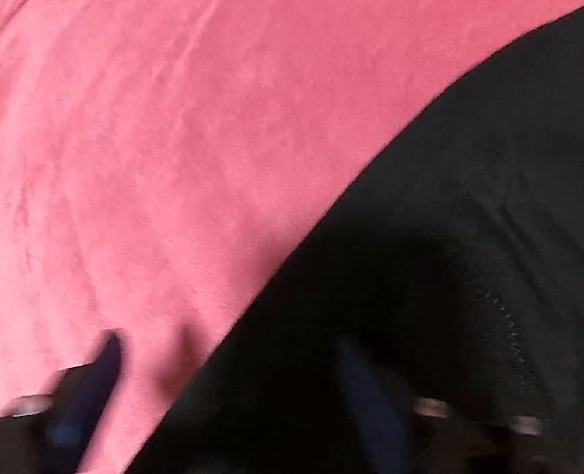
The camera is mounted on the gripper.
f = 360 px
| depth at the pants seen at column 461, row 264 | 15.4 centimeters |
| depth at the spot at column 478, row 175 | 16.0 centimeters |
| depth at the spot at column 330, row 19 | 21.5 centimeters |
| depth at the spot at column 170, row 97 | 23.0 centimeters |
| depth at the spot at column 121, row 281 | 20.4 centimeters |
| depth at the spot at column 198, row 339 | 18.4 centimeters |
